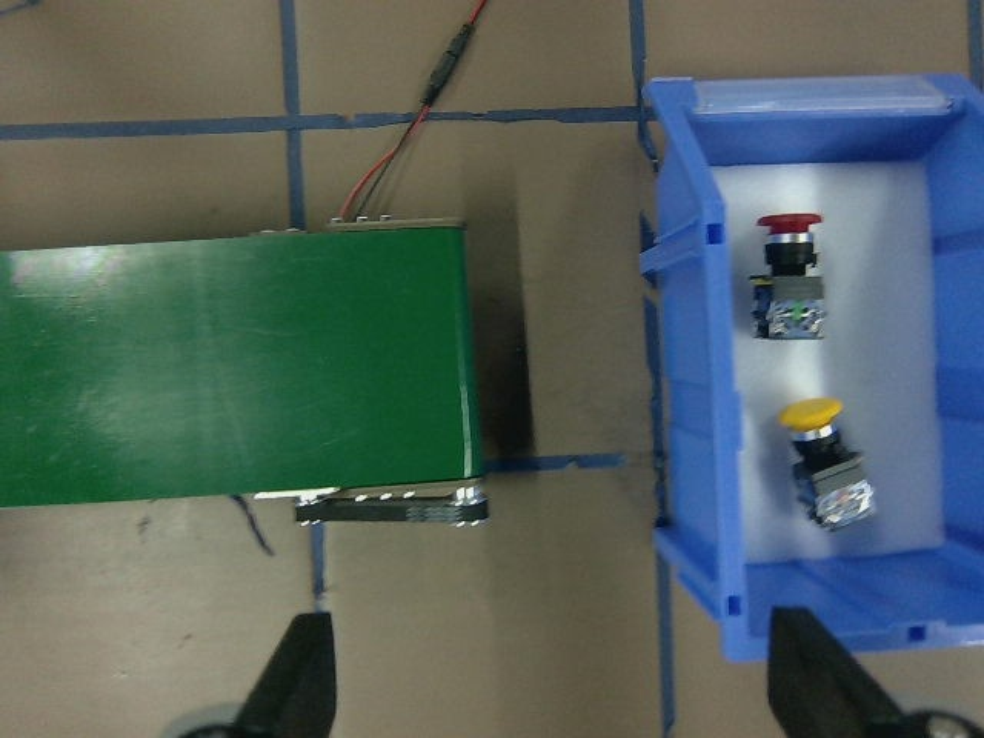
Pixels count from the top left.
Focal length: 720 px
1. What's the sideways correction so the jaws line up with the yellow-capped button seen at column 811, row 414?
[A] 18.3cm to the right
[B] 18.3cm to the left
A
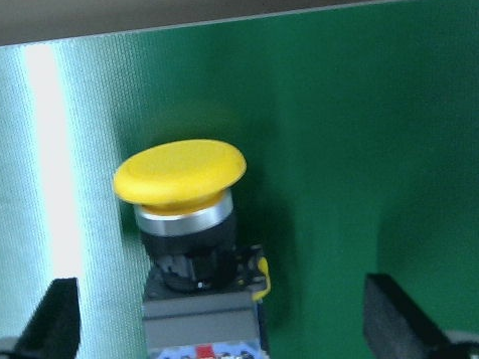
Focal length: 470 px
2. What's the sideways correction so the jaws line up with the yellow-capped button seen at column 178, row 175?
1.3cm to the left
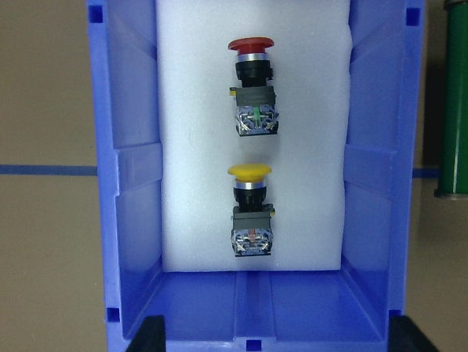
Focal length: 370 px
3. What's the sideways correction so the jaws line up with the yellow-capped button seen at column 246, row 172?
1.7cm to the left
